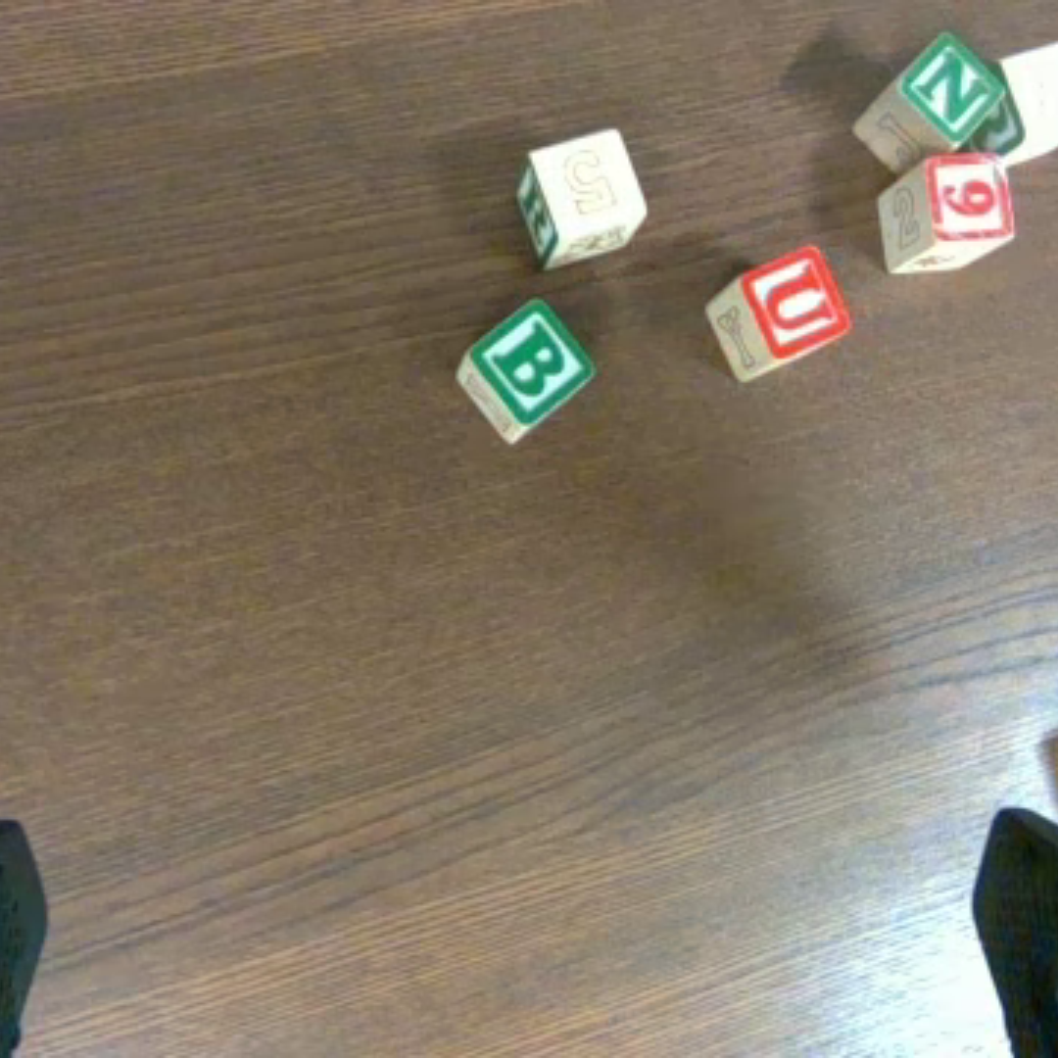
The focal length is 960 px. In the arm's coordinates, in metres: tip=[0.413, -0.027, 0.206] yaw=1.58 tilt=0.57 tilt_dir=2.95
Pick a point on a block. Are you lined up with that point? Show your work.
Block: pixel (583, 201)
Going straight down, the gripper lands at: (427, 703)
Error right in the picture ≈ 0.044 m
Error up in the picture ≈ 0.157 m
Picture right, in the arm's axes = (cos(yaw), sin(yaw)) = (cos(1.58), sin(1.58)) = (-0.009, 1.000)
Picture up, in the arm's axes = (-sin(yaw), cos(yaw)) = (-1.000, -0.009)
Move = error right · picture right + error up · picture up = 0.044 · (-0.009, 1.000) + 0.157 · (-1.000, -0.009) = (-0.157, 0.043) m
Target = tip + move = (0.413, -0.027) + (-0.157, 0.043) = (0.256, 0.016) m
Distance to move = √((-0.157)² + 0.043²) = 0.163 m
Lined up (within 0.02 m)? 0.163 ≥ 0.02, so no
